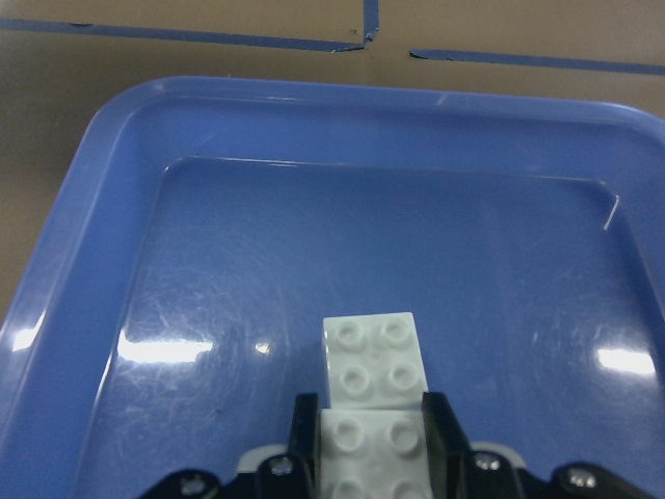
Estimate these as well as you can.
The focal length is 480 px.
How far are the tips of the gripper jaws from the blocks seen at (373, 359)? 0.9 in
